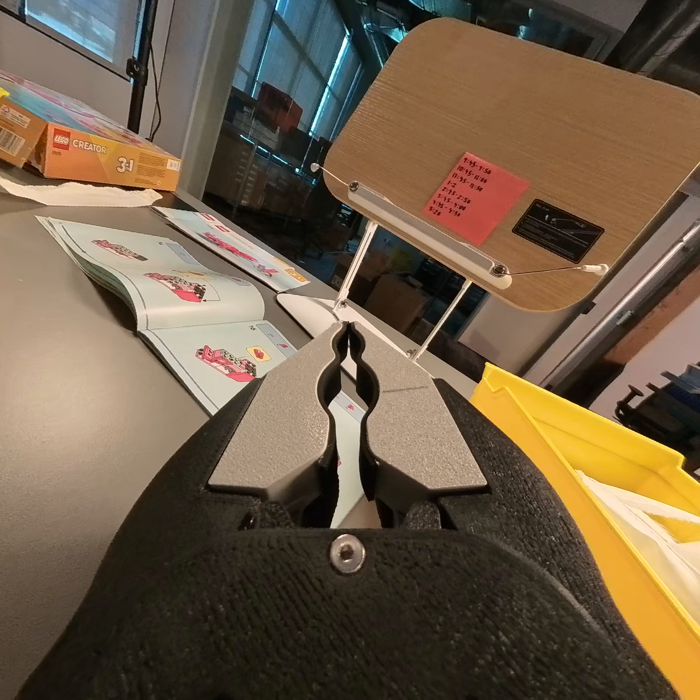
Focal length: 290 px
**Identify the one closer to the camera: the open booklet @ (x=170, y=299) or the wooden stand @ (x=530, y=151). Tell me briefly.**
The open booklet.

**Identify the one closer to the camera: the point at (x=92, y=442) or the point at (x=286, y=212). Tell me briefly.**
The point at (x=92, y=442).

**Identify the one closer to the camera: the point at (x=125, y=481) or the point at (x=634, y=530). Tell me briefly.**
The point at (x=125, y=481).

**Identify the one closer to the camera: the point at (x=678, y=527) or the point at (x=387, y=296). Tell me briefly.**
The point at (x=678, y=527).

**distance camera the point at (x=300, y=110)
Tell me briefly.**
Close to 373.4 cm.

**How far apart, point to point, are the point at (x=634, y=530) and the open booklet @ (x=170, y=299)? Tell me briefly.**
Roughly 34.1 cm in a straight line.

